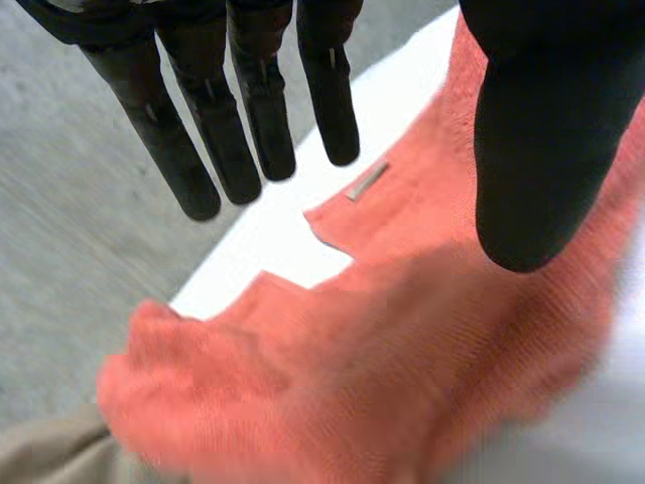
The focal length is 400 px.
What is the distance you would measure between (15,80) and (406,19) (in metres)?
0.901

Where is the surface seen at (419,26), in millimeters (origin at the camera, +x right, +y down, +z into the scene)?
(265, -602, 1080)

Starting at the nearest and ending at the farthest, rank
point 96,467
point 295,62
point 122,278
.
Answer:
1. point 96,467
2. point 122,278
3. point 295,62

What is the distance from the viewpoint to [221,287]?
0.492m

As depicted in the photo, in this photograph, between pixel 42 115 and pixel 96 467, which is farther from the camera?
pixel 42 115

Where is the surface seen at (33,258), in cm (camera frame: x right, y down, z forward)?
(-39.8, 1.8, 53.8)

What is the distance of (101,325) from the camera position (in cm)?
57.9

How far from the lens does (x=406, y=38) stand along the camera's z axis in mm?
1041

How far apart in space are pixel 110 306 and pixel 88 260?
2.92 inches

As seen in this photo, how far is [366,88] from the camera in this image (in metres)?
0.743

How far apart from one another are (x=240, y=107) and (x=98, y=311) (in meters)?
0.429

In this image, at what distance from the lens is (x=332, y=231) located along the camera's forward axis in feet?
1.223

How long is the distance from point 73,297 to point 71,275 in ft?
0.105

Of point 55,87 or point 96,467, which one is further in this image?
point 55,87

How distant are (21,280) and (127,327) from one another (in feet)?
0.500

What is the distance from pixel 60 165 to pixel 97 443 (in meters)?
0.489

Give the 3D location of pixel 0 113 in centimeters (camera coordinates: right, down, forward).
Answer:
(-43.7, -17.9, 53.1)

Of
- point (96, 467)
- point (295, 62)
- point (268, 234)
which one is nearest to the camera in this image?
point (96, 467)

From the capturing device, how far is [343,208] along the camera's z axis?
39.4cm

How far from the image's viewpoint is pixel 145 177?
0.633m

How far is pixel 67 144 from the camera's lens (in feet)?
1.878

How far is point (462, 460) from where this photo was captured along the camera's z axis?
5.98 inches

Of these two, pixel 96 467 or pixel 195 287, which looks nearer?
pixel 96 467
